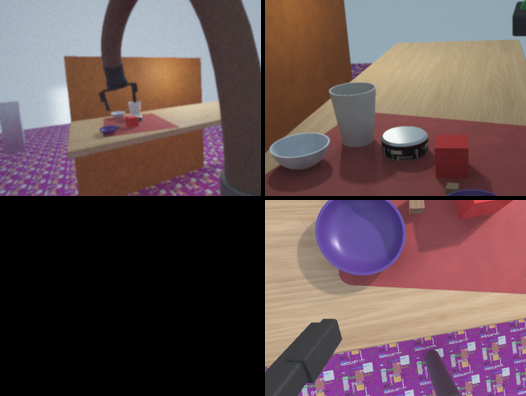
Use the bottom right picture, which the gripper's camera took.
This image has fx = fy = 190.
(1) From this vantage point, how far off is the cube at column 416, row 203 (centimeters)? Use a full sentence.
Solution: The range from the camera to the cube at column 416, row 203 is 21.6 cm.
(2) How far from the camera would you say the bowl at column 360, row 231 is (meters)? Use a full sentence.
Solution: From where the picture was taken, the bowl at column 360, row 231 is about 0.234 m away.
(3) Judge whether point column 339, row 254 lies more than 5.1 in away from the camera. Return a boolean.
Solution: true
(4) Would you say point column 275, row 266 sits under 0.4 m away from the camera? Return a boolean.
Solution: true
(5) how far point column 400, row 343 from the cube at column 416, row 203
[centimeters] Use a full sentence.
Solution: Between point column 400, row 343 and the cube at column 416, row 203, the distance is 100.0 cm.
